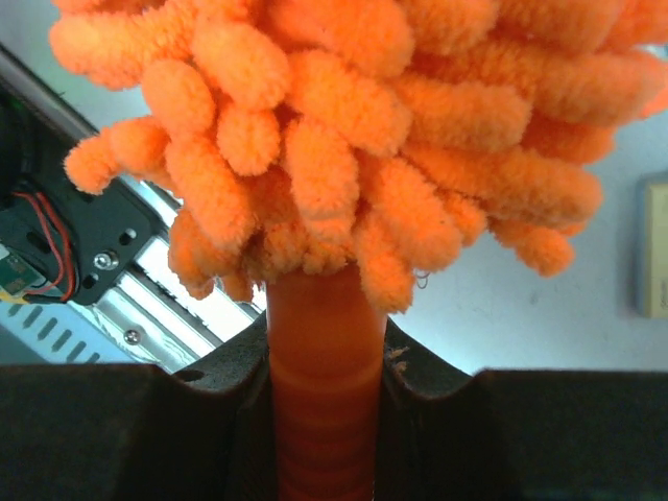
<question>Please compute the straight-line distance between the fluff @ 344,125 and the point at 426,141. [mm]</question>
<answer>13mm.</answer>
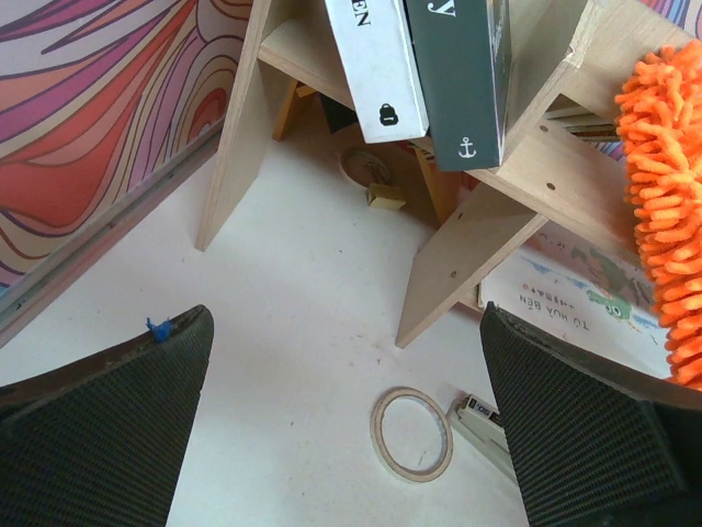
<question>Please compute the straight-line distance between the small stapler @ 484,424 and the duster @ 663,209.
Options: 383mm | 543mm | 270mm</question>
<answer>270mm</answer>
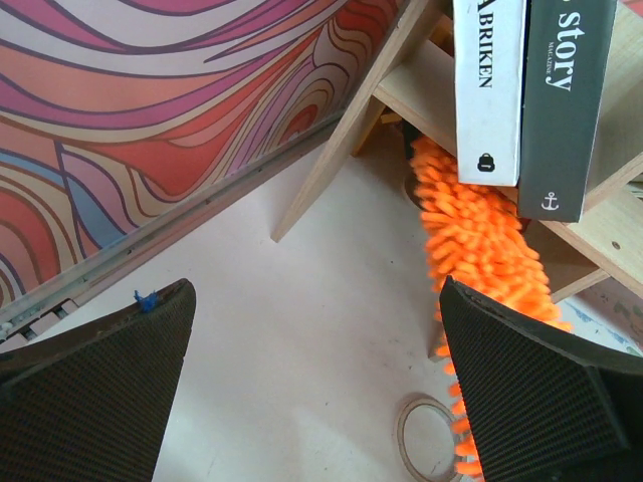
<question>Please compute the straight-line distance between the duster @ 482,241 and the point at 570,439.
Options: 372mm | 567mm | 244mm | 864mm</question>
<answer>244mm</answer>
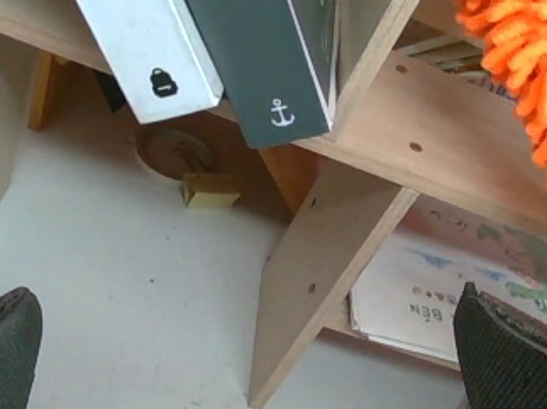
<question>Please compute the straight-line distance between the point at 493,242 and the shelf leg @ 331,249.
Options: 166mm | 312mm</question>
<answer>166mm</answer>
